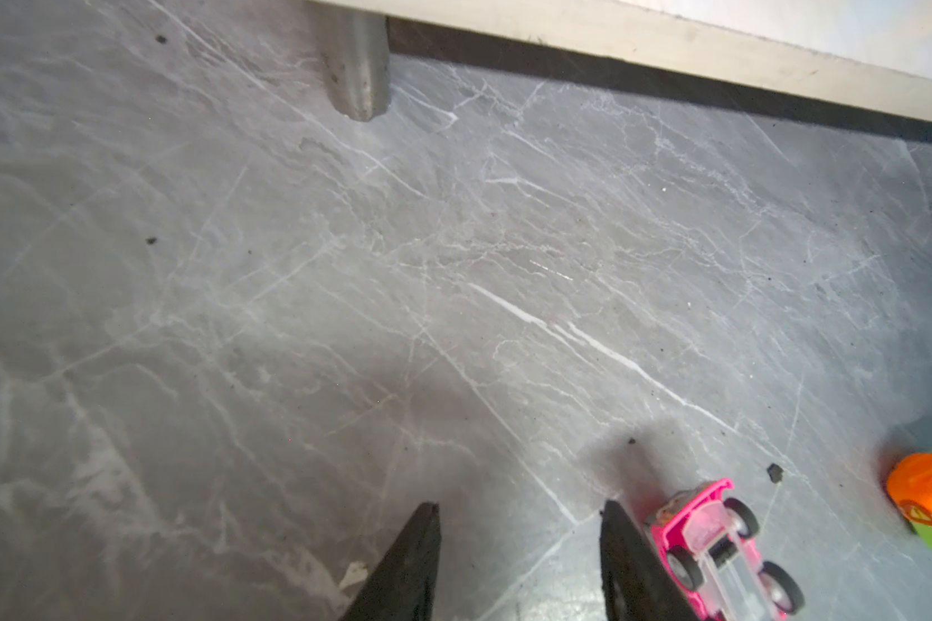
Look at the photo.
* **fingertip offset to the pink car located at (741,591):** 6.5 centimeters right / 3.1 centimeters down / 0.2 centimeters forward.
